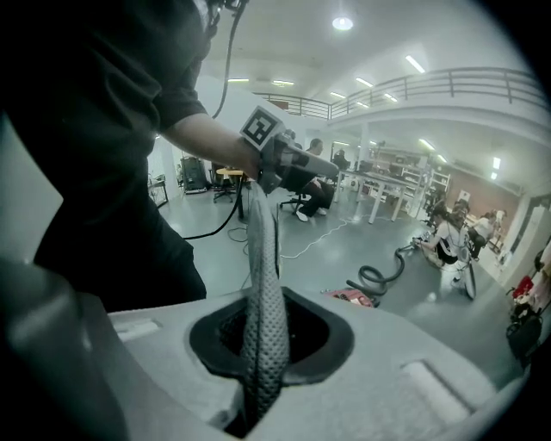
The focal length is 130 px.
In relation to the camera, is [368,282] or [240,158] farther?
[368,282]

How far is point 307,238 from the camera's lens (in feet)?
4.660

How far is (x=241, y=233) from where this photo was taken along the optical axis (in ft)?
4.747

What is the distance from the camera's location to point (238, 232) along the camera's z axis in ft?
4.786

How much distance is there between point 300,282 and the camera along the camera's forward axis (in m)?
0.901

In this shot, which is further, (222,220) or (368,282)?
(222,220)

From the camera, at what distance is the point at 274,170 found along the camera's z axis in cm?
24.3

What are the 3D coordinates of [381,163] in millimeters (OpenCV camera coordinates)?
(2938, -1612, 2886)

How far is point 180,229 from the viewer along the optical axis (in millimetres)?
1510

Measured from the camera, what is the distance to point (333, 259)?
3.672ft

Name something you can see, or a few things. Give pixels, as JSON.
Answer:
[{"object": "vacuum cleaner", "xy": [352, 298]}, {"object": "dust bag", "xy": [263, 285]}]

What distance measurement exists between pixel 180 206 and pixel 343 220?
2.982 metres

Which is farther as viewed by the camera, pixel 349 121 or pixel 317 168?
pixel 349 121

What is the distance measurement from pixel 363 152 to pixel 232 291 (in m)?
4.779

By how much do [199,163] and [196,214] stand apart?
5.086ft

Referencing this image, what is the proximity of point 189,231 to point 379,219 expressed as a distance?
9.813ft

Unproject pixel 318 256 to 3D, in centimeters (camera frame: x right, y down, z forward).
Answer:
(38.3, 33.5, 116.2)

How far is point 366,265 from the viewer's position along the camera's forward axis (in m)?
1.005
